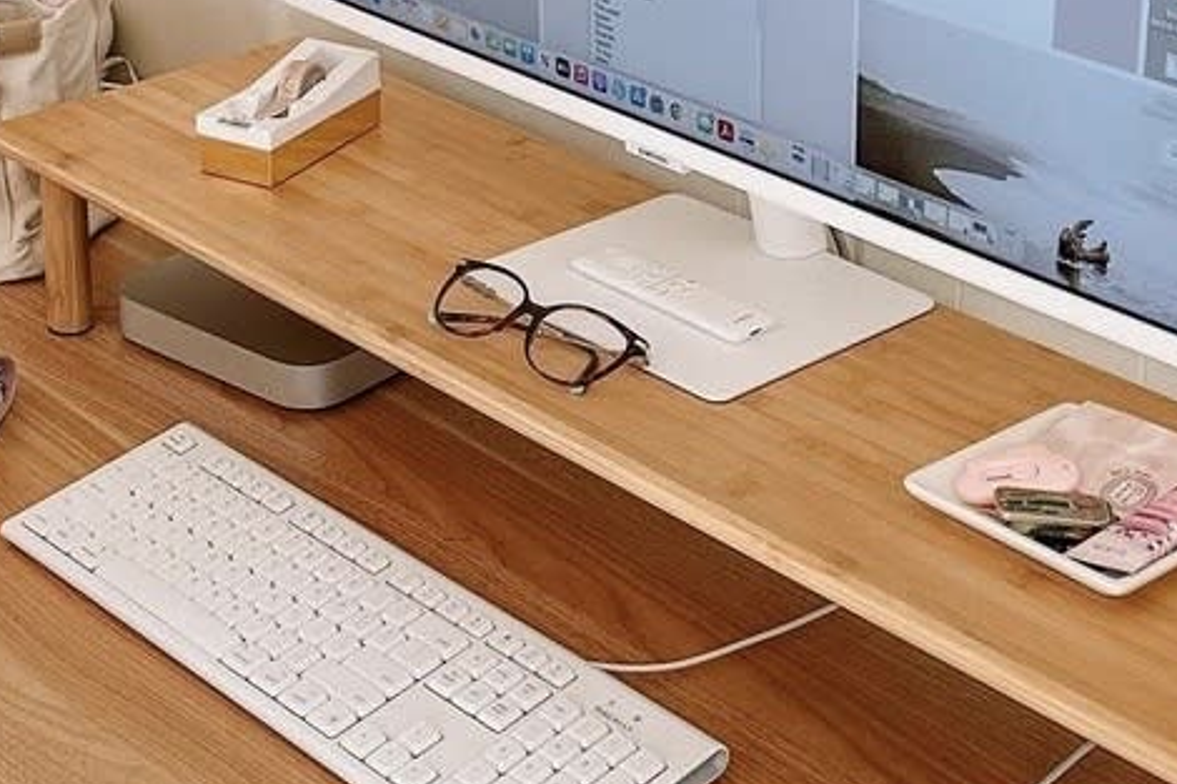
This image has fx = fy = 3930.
proximity winner the square ceramic tray vs the monitor stand near (x=724, y=269) = the square ceramic tray
